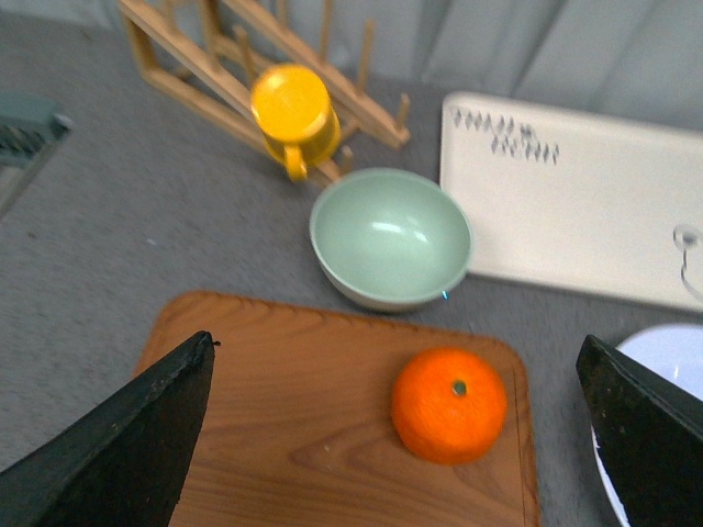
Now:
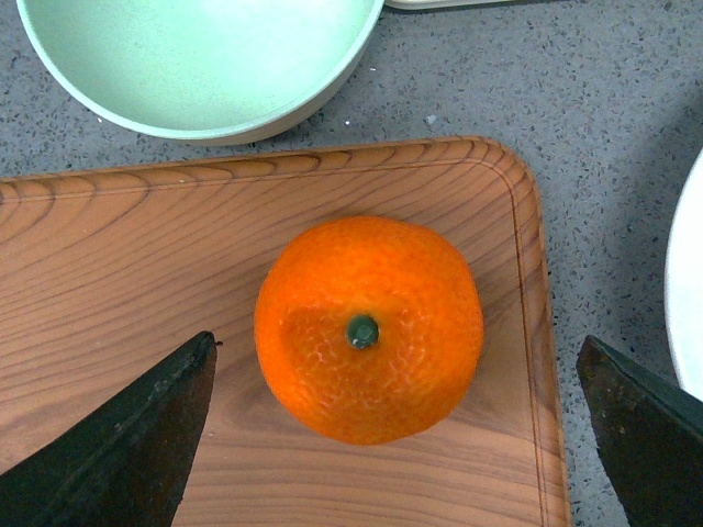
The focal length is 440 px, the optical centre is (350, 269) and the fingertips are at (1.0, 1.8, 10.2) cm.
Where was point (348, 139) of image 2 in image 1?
[430, 324]
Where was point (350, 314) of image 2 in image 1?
[454, 379]
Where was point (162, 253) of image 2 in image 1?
[324, 354]
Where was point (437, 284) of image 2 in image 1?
[492, 377]
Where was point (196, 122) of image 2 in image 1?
[362, 286]
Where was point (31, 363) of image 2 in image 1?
[229, 397]
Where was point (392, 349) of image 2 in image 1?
[471, 397]
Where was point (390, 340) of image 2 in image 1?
[471, 394]
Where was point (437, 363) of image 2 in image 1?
[490, 409]
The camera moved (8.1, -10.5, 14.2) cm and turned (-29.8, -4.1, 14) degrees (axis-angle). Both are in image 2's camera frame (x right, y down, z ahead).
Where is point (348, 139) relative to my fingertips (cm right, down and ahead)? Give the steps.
Match in image 1: (430, 324)
Lens distortion: small
Without the rotation = (430, 324) rotated by (29.8, 4.1, -14) degrees = (454, 58)
Disparity in x = 454 - 348 = 106 px
Pixels from centre = 454 - 350 = 104 px
Depth = (focal length · move right - pixels from centre · move ahead) / disparity = (440 · 8.1 - 104 · 14.2) / 106 = (3564 - 1476.8) / 106 = 2087.2 / 106 = 19.7 cm
Right of the camera = (x - centre x) · depth / focal length = (348 - 350) · 19.7 / 440 = -0.1 cm
Down from the camera = (y - centre y) · depth / focal length = (139 - 269) · 19.7 / 440 = -5.8 cm
From the fingertips = (right, down, depth) - fingertips = (-0.1, -5.8, 19.7) - (1.0, 1.8, 10.2) = (-1.1, -7.6, 9.5) cm
Between the fingers? no
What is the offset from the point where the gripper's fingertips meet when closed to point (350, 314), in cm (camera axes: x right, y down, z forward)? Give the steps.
Match in image 1: (454, 379)
Lens distortion: small
Without the rotation = (454, 379) rotated by (29.8, 4.1, -14) degrees = (487, 112)
Disparity in y = 112 - 314 = -202 px
Pixels from centre = 112 - 269 = -157 px
Depth = (focal length · move down - pixels from centre · move ahead) / disparity = (440 · (-10.5) - (-157) · 14.2) / (-202) = (-4620 - (-2229.4)) / (-202) = -2390.6 / (-202) = 11.8 cm
Right of the camera = (x - centre x) · depth / focal length = (350 - 350) · 11.8 / 440 = 0.0 cm
Down from the camera = (y - centre y) · depth / focal length = (314 - 269) · 11.8 / 440 = 1.2 cm
From the fingertips = (right, down, depth) - fingertips = (0.0, 1.2, 11.8) - (1.0, 1.8, 10.2) = (-1.0, -0.6, 1.6) cm
Between the fingers? no
